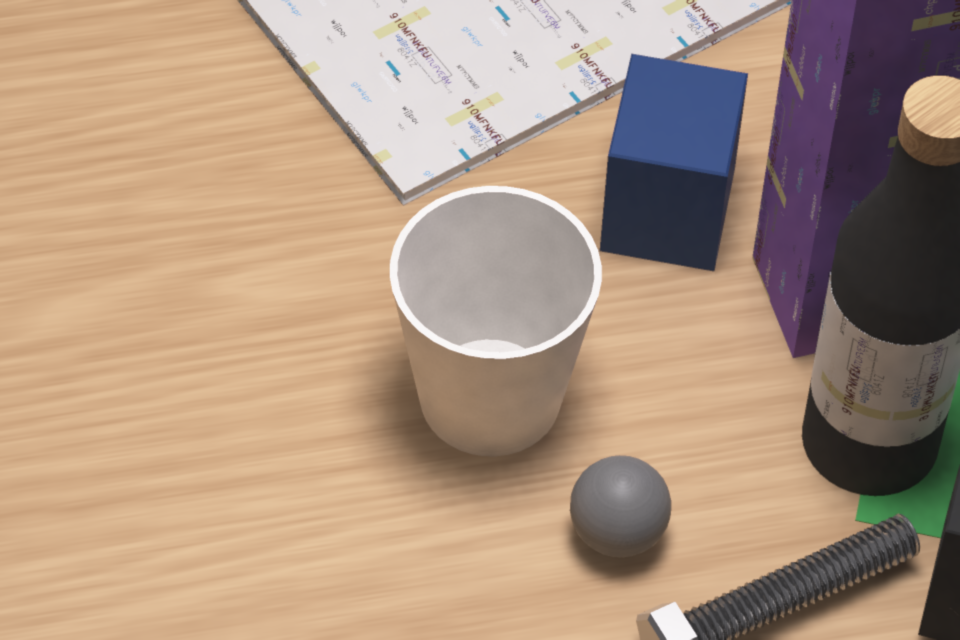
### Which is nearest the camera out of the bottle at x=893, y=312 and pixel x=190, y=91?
The bottle at x=893, y=312

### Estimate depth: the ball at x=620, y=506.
1.37 meters

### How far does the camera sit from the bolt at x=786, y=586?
1.37 meters

